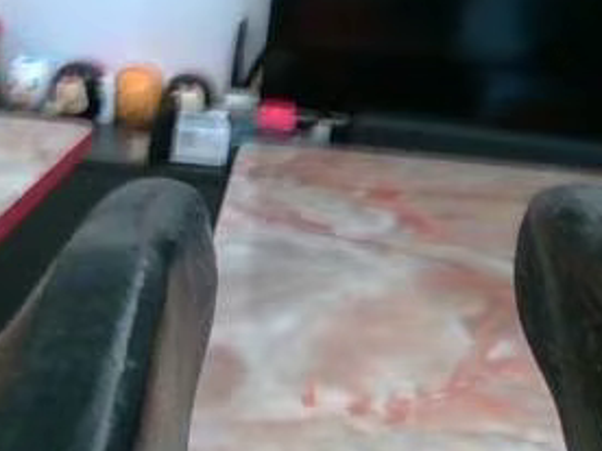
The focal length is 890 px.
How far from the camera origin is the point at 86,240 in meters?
0.077

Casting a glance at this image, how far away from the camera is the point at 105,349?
0.199ft

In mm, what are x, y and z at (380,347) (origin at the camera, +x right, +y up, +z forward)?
(38, -59, 427)

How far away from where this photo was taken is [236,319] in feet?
1.456

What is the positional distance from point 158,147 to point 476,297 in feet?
3.412

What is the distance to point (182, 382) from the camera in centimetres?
7.2

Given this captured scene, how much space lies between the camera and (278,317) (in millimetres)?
450

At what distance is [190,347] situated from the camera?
7.8 cm

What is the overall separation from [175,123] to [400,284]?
1.003 meters

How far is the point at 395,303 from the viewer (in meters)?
0.489

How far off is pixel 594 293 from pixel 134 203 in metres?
0.044

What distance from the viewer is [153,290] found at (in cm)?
6.8

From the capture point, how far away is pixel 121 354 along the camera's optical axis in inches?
2.40

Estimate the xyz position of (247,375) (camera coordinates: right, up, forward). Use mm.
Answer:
(-24, -66, 383)

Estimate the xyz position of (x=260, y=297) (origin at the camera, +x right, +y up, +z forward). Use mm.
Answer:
(-23, -39, 475)
